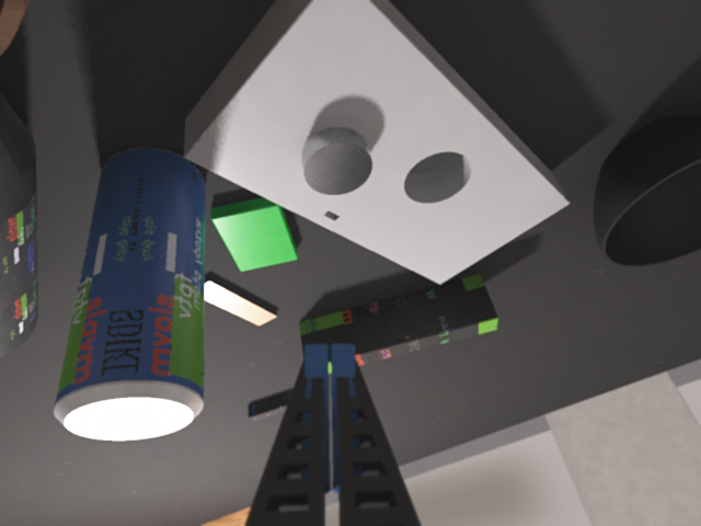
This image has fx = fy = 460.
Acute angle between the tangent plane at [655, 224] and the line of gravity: 25°
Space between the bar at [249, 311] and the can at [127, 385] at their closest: 69 millimetres
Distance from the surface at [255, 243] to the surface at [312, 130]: 109 millimetres
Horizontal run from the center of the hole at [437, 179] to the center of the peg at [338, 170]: 62 millimetres
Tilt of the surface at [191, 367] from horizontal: 90°
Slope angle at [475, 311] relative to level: 90°
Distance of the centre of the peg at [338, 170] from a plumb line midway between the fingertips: 43 millimetres
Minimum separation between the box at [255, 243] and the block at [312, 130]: 15 millimetres
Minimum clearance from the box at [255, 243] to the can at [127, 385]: 9 millimetres
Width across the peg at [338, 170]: 33 millimetres
